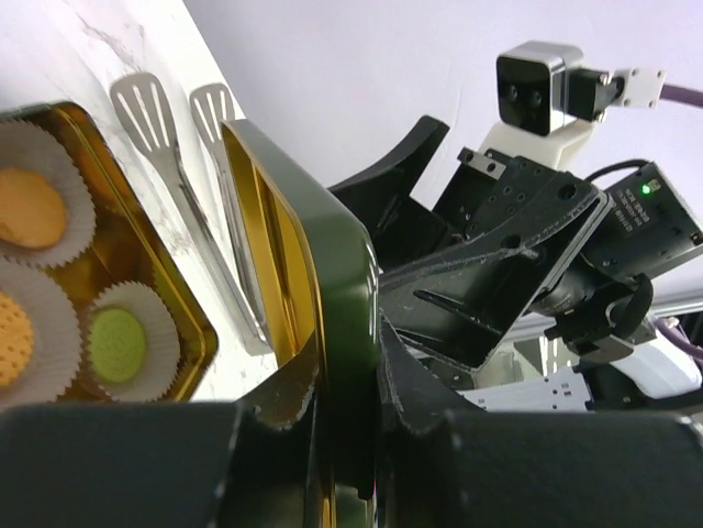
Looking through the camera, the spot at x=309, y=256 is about 8.5 cm away.
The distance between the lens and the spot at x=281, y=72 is 55.5 cm.
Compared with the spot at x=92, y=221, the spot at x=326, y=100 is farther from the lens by 34.1 cm.
